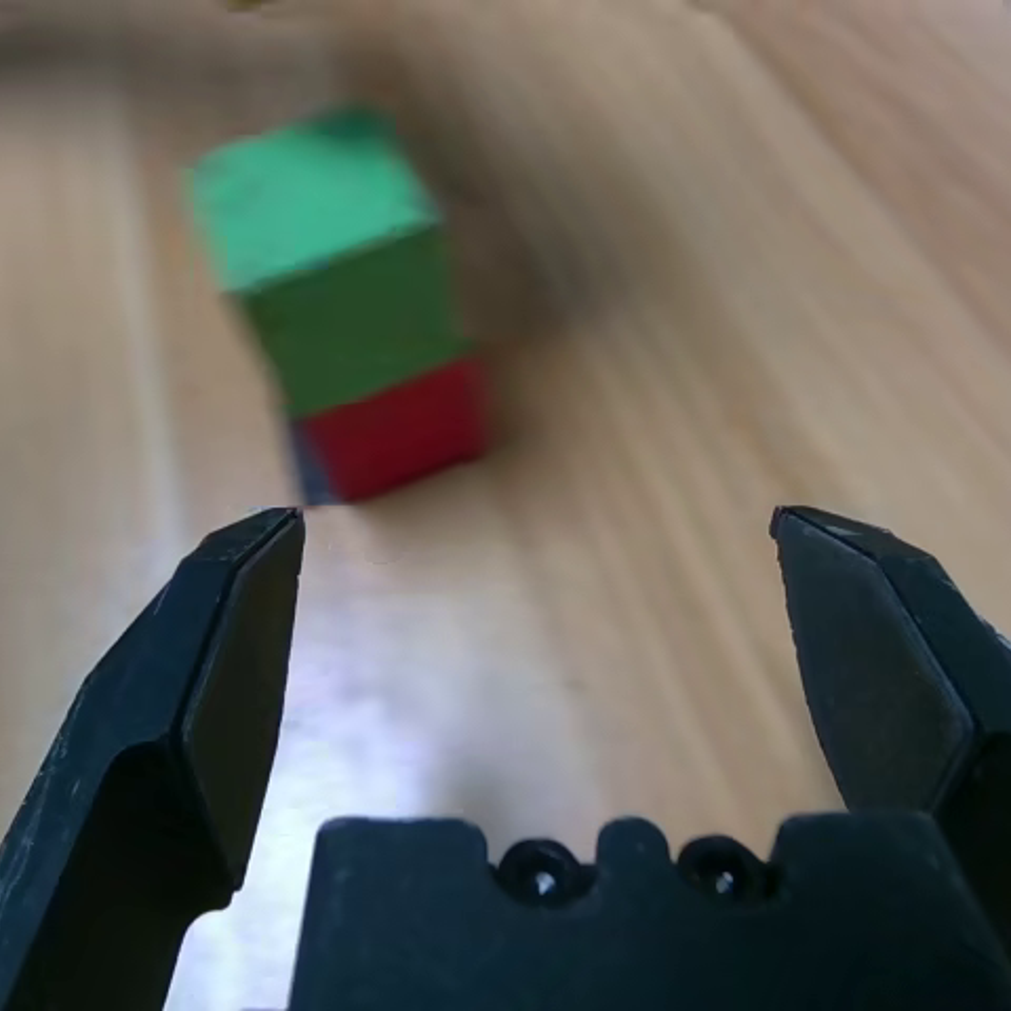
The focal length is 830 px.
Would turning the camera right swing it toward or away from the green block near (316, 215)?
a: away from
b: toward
a: away from
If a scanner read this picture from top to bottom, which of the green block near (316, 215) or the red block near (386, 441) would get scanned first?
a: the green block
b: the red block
a: the green block
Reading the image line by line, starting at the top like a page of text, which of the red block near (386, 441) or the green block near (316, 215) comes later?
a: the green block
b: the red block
b: the red block
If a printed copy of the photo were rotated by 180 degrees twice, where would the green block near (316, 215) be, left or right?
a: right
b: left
b: left
